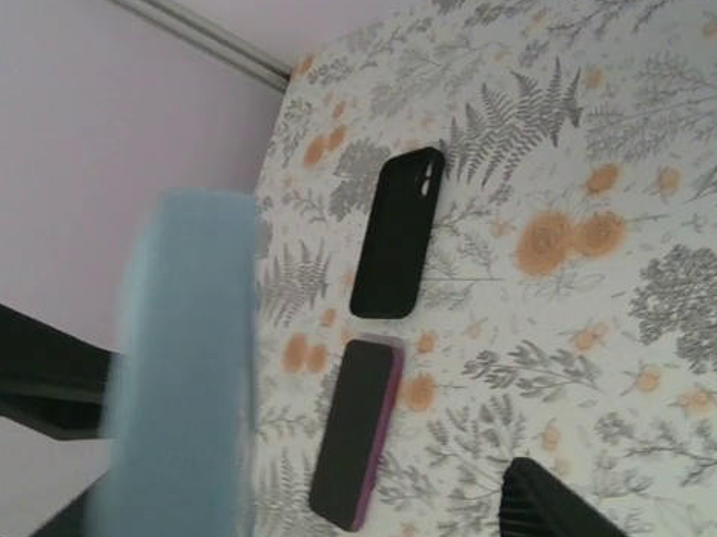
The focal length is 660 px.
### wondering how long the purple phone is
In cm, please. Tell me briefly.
Looks like 14.8 cm.

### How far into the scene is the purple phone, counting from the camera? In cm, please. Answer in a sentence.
The camera is 54.2 cm from the purple phone.

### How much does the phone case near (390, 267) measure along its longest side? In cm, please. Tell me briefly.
About 15.3 cm.

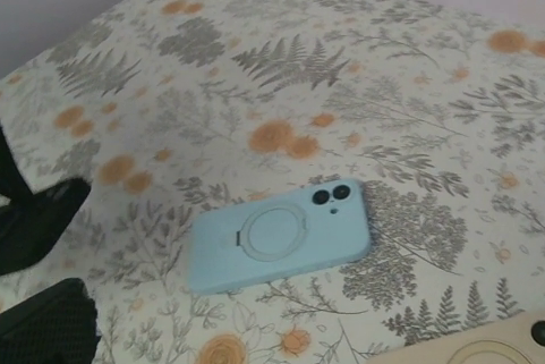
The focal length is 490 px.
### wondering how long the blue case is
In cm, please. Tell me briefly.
Looks like 15.0 cm.

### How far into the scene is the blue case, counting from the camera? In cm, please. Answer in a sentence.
The camera is 39.3 cm from the blue case.

